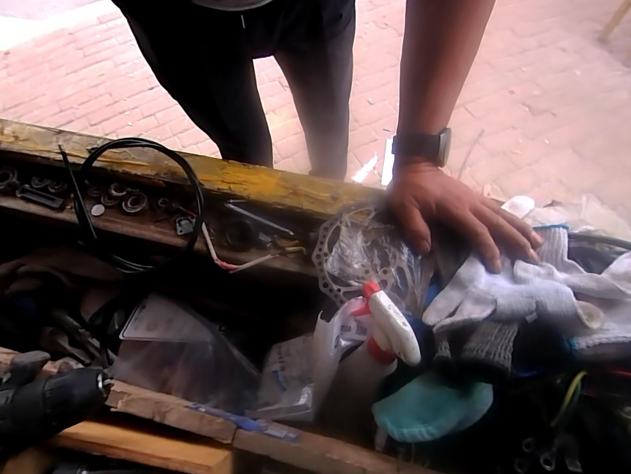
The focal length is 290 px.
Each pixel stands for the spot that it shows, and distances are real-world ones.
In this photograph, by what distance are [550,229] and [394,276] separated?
0.178 meters

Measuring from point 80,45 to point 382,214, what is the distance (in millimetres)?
2116

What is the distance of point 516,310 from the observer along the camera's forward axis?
26.3cm

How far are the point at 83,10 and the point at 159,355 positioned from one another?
2385mm

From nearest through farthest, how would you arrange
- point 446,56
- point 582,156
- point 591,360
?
1. point 591,360
2. point 446,56
3. point 582,156

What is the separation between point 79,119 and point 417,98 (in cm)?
168.1

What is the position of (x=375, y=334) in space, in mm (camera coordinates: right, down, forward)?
(61, 100, 296)

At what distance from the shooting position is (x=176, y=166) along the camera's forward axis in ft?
1.348

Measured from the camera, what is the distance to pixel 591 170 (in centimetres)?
111.7

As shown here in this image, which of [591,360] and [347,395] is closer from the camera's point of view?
[591,360]

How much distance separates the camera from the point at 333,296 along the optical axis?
1.162ft

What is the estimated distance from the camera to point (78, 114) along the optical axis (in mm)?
1397

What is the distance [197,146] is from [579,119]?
1.667 meters

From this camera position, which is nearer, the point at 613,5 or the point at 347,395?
the point at 347,395

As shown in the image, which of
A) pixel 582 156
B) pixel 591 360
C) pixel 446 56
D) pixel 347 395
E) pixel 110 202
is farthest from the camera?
pixel 582 156

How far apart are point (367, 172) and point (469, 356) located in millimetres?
1024

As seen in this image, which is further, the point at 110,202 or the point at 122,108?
the point at 122,108

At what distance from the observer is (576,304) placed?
244 millimetres

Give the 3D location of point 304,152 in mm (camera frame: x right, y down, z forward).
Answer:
(-46, -349, 1188)

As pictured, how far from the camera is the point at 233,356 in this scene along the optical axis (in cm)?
43.9

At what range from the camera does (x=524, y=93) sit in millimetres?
1345

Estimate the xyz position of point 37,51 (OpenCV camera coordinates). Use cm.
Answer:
(-143.0, -95.3, 148.5)

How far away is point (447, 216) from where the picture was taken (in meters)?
0.331
